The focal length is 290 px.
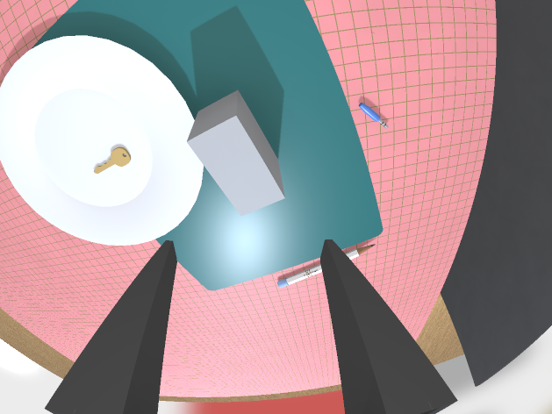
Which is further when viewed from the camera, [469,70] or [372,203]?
[372,203]

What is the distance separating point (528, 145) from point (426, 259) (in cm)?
33.0

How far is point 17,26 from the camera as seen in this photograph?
144 millimetres

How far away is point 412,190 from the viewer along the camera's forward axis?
30.3 centimetres

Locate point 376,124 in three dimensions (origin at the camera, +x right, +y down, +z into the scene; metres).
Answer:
(0.093, -0.075, 0.249)

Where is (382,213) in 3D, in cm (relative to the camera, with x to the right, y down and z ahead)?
(12.2, 0.7, 32.0)

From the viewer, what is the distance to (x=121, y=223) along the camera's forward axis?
28.4cm

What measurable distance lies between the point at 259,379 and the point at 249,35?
29.79 inches

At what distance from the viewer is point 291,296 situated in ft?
1.349

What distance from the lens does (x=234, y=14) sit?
180 millimetres

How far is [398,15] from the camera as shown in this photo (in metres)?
0.186

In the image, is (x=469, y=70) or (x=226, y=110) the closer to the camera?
(x=226, y=110)

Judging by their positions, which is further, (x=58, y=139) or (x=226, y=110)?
(x=58, y=139)

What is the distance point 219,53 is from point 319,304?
37.4 cm

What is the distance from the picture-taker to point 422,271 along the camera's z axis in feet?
1.335

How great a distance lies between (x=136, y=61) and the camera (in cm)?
18.0

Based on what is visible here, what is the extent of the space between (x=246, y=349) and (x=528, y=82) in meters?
0.746
